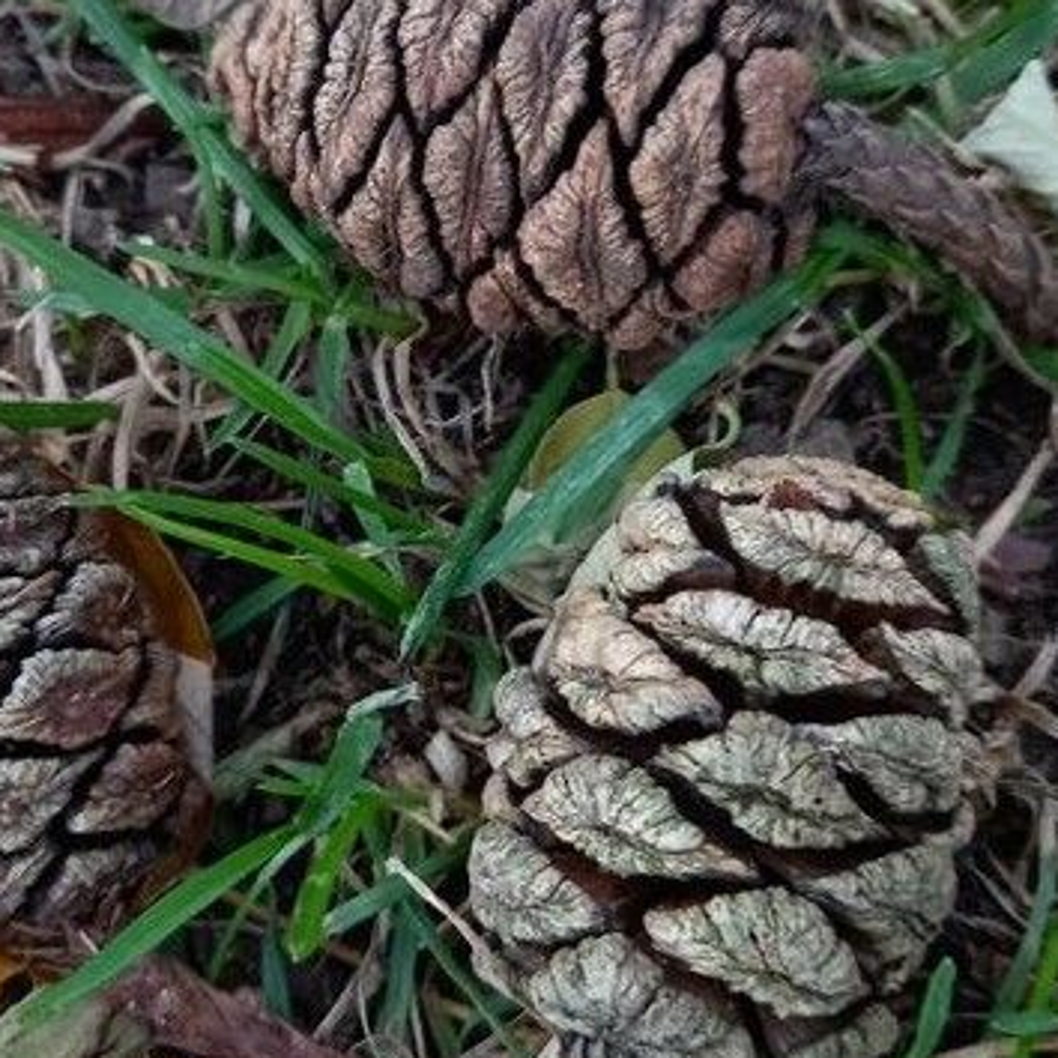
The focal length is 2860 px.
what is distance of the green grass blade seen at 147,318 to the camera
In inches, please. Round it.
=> 11 in
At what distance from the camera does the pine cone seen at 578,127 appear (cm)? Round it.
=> 25 cm
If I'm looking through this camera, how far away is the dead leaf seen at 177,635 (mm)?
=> 274 mm
